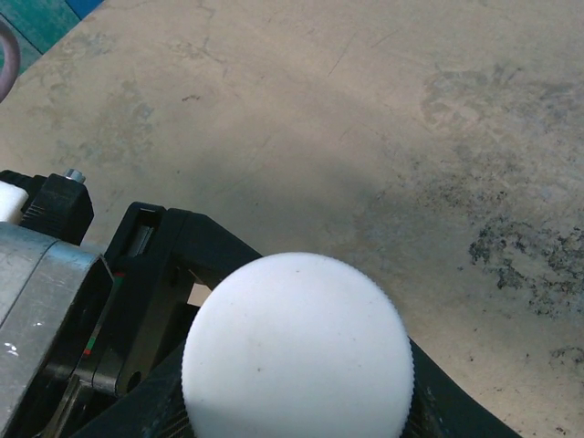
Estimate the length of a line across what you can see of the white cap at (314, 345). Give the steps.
Actual span ≈ 4.0 cm
Edge pixels: (186, 345), (409, 345)
Apparent span = 409 − 186 = 223 px
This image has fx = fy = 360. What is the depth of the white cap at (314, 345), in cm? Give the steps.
Distance = focal length × actual span ÷ apparent span = 360 × 4.0 ÷ 223 = 6.5 cm
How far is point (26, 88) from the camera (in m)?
0.469
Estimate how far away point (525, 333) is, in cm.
24.9
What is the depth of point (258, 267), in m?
0.072
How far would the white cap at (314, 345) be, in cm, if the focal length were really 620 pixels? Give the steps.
Distance = focal length × actual span ÷ apparent span = 620 × 4.0 ÷ 223 = 11.1 cm
